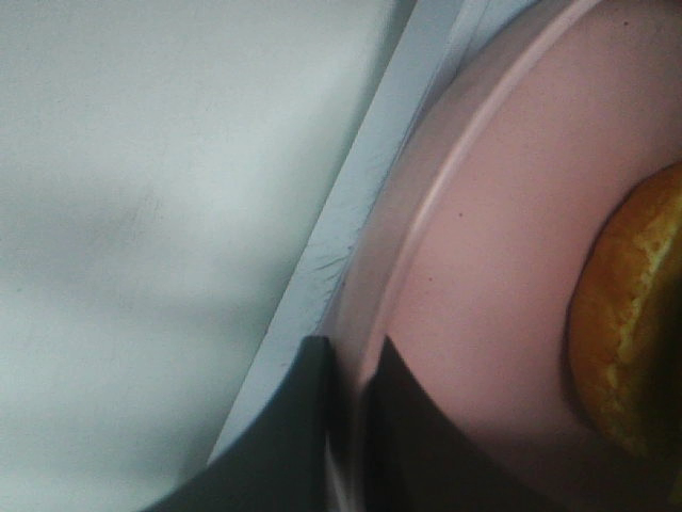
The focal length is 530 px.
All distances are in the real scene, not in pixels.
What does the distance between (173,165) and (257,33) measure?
0.05 meters

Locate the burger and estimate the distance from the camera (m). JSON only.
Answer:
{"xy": [636, 319], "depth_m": 0.137}

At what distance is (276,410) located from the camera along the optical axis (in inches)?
3.33

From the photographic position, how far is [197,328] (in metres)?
0.20

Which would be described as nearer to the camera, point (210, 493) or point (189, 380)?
point (210, 493)

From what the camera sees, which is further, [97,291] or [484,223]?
[97,291]

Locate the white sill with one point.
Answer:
(320,267)

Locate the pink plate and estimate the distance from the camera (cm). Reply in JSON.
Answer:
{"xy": [480, 267], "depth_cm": 13.5}

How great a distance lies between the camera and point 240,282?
20.5 cm

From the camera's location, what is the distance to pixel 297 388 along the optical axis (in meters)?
0.09

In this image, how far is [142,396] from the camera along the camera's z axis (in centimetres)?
19.9

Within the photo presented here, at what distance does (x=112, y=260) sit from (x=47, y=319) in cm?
2.7

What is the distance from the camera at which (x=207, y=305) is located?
20.1 cm

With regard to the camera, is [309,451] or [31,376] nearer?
[309,451]

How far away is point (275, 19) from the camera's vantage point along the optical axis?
0.19 metres

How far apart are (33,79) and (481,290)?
14.0 centimetres

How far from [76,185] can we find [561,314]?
152 millimetres

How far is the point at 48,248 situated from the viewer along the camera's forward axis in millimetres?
170

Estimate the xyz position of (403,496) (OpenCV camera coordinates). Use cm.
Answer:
(0.7, 3.1, 6.3)

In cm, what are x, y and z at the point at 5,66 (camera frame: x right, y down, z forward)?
(-9.5, -4.8, 15.2)
